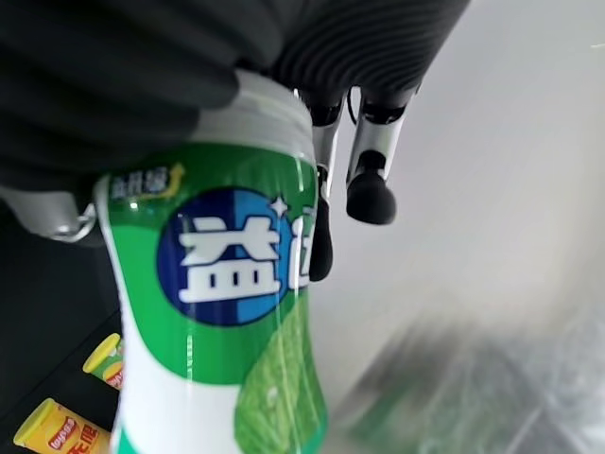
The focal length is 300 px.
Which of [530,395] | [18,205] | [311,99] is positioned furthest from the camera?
[530,395]

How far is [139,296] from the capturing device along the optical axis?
0.06 m

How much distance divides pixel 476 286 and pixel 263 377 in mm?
186

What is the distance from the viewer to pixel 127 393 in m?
0.07

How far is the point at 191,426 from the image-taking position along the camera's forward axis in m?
0.06

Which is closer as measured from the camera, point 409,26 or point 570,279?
point 409,26

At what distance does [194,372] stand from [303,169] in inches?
1.97

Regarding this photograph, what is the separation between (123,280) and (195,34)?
49 millimetres

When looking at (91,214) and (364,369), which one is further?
(364,369)

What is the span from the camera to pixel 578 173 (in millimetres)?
192

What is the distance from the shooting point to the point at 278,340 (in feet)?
0.22

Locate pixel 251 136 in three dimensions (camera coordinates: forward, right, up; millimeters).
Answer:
(60, -7, 21)

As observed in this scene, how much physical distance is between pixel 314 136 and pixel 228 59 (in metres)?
0.07

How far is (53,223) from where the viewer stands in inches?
2.56

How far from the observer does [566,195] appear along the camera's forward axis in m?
0.19

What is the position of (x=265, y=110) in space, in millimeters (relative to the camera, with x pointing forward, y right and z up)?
(62, -5, 27)

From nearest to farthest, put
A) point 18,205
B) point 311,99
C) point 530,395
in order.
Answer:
point 18,205, point 311,99, point 530,395

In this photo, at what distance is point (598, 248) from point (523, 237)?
0.125 ft

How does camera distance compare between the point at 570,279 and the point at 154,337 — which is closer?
the point at 154,337

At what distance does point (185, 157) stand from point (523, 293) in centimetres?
21.8

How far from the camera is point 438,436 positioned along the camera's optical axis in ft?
0.60

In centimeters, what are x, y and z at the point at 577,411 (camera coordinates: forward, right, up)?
(16.1, 15.9, -9.4)

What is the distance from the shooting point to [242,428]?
66mm
